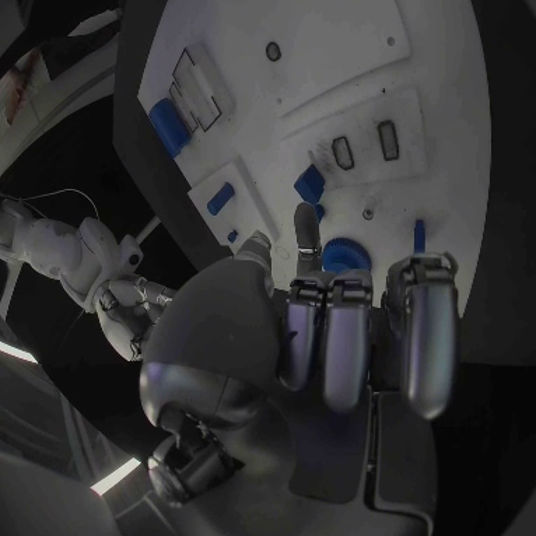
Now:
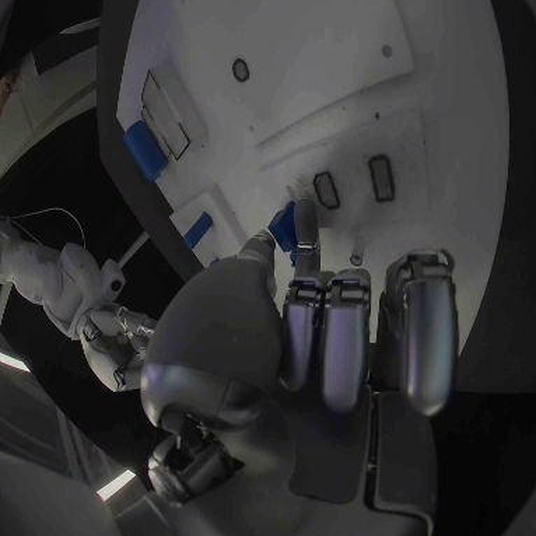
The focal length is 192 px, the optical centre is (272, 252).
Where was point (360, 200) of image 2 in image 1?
[371, 160]
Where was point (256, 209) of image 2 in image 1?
[278, 176]
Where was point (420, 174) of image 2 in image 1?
[419, 135]
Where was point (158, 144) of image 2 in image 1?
[184, 120]
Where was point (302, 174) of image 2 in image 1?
[323, 139]
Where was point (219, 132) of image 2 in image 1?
[246, 106]
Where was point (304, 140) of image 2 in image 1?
[324, 111]
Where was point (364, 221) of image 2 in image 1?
[375, 179]
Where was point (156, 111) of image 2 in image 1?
[186, 87]
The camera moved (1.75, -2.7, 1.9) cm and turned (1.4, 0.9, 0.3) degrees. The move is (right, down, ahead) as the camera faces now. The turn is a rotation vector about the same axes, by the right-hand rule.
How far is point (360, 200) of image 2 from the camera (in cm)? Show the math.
Same point in image 1: (371, 160)
Lens distortion: too large to triangulate
Depth ≈ 11.0 cm
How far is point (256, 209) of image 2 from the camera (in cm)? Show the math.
Same point in image 1: (278, 176)
Lens distortion: too large to triangulate
Depth ≈ 18.0 cm
